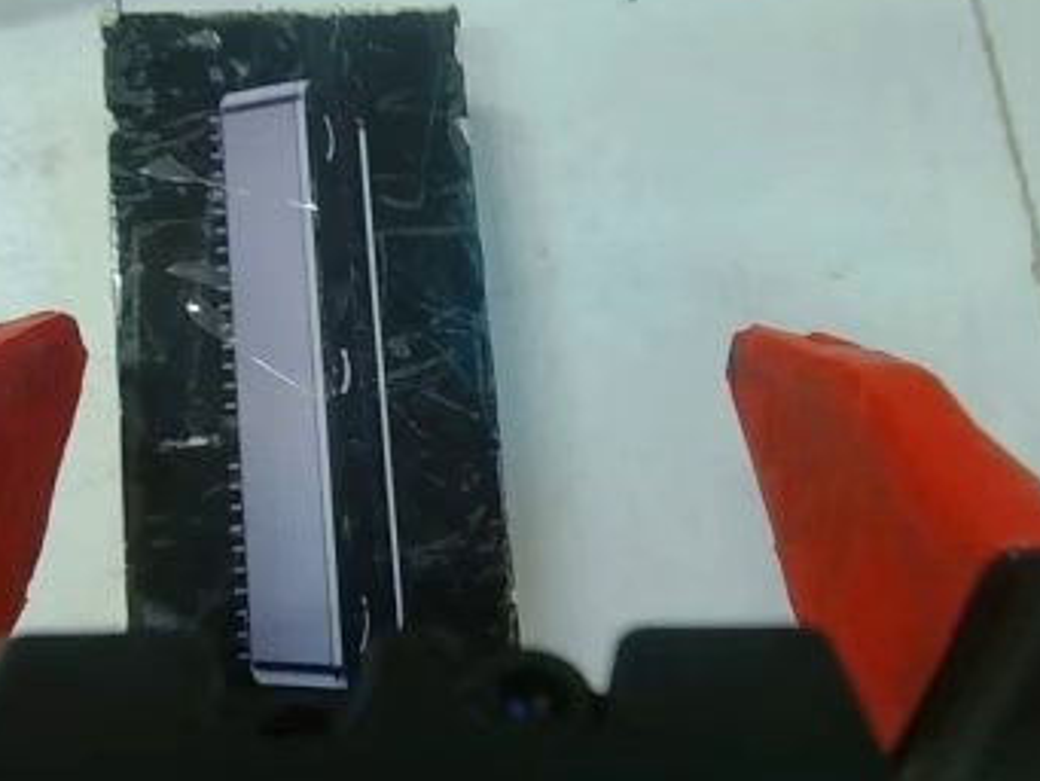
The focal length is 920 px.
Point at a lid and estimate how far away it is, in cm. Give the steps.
Pixel: (291, 370)
Edges: (126, 354), (489, 338)
Size in the image = sqrt((489 - 126)**2 + (354 - 338)**2) = 363 px
Real size ~ 5.2 cm
Depth = focal length * real size / size in the image = 920 * 5.2 / 363 = 13.2 cm
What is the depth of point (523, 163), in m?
0.171
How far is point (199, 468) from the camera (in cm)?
12.8
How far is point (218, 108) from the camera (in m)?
0.136
